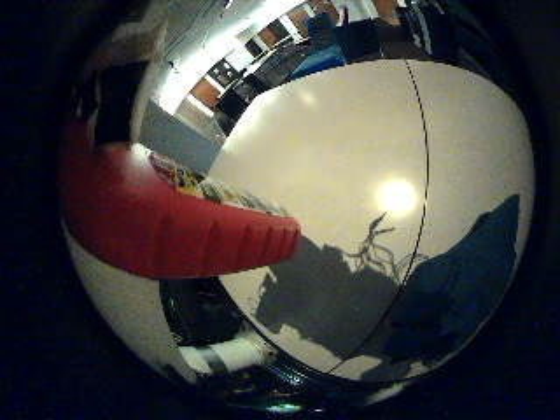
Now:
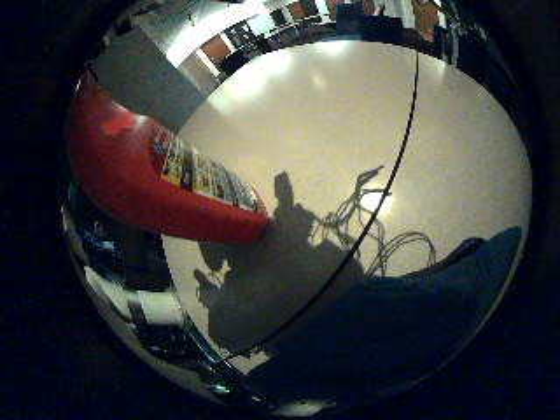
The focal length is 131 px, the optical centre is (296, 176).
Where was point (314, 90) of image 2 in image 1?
[335, 128]
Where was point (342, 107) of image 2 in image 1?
[368, 143]
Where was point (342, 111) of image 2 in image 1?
[369, 147]
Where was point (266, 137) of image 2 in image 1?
[313, 181]
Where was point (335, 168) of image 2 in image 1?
[382, 197]
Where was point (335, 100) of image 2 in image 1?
[359, 137]
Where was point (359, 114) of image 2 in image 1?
[384, 147]
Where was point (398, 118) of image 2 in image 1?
[412, 143]
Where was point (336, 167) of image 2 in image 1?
[382, 195]
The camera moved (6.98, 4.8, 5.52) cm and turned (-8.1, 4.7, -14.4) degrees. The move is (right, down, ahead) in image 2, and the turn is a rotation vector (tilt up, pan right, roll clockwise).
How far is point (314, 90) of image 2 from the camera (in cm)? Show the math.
Match in image 1: (335, 128)
Lens distortion: too large to triangulate
Depth by eye ~ 25.6 cm
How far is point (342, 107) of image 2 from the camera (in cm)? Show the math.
Match in image 1: (368, 143)
Lens distortion: too large to triangulate
Depth by eye ~ 19.8 cm
